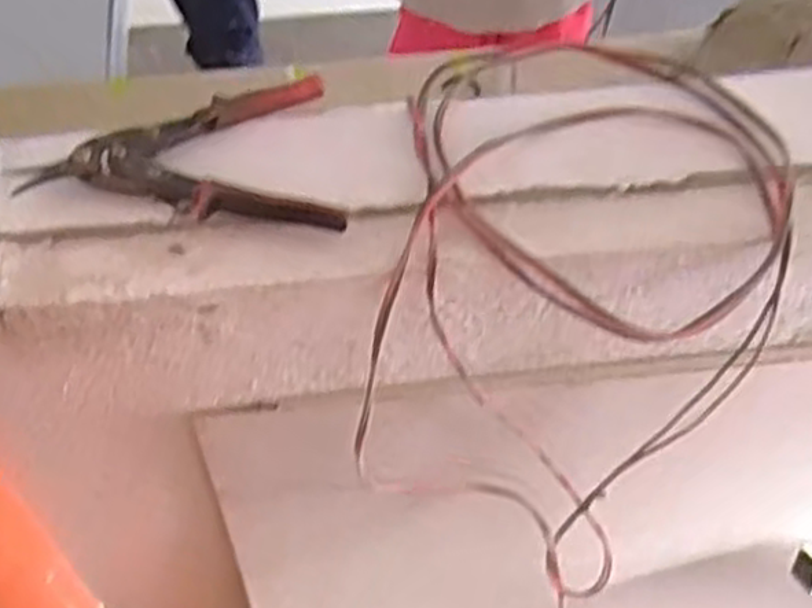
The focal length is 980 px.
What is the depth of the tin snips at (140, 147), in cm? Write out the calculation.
Edge pixels: (7, 171), (347, 224)
True span ~ 24.6 cm
Span in pixels = sqrt((347 - 7)**2 + (224 - 171)**2) = 344 px
Depth = focal length * true span / span in pixels = 980 * 24.6 / 344 = 70.1 cm
